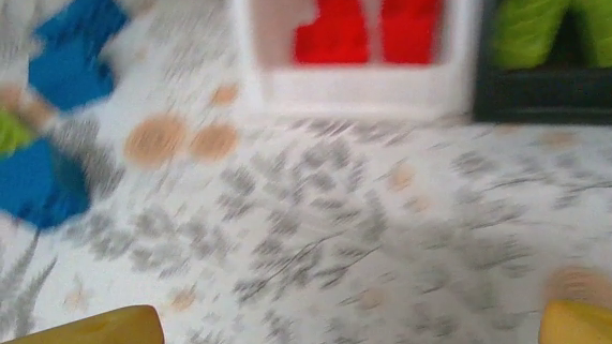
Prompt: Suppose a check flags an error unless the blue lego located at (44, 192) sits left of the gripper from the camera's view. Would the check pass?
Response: yes

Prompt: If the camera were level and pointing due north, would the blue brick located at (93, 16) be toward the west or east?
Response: west

